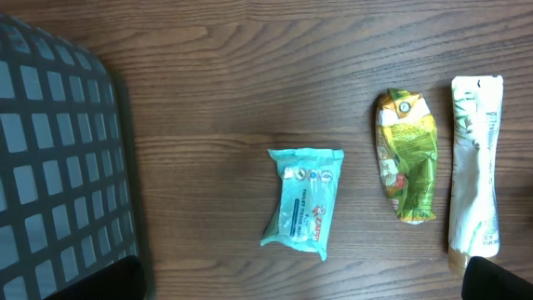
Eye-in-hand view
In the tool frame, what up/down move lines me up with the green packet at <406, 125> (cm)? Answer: In the end effector's frame, the vertical correction needed to align with the green packet at <406, 125> is 2.0 centimetres down.
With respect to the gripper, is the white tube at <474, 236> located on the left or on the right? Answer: Relative to the end effector, the white tube at <474, 236> falls on the right.
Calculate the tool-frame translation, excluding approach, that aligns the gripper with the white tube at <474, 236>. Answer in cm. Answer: Aligning the claw with the white tube at <474, 236> in gripper coordinates takes 18.2 centimetres right and 12.8 centimetres down.
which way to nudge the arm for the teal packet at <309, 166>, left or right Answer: The teal packet at <309, 166> is positioned to the gripper's right.
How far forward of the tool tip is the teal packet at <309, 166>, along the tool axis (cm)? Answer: The approach depth from the fingertips to the teal packet at <309, 166> is about 23.6 centimetres.
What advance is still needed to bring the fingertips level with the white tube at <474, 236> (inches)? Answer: Along where the gripper points, the separation between its tips and the white tube at <474, 236> is 6.9 inches.
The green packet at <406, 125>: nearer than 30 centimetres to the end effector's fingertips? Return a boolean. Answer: True
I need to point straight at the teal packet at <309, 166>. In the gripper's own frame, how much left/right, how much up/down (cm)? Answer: To center the teal packet at <309, 166> on the tool axis, the gripper moves 1.2 centimetres right and 7.7 centimetres down.
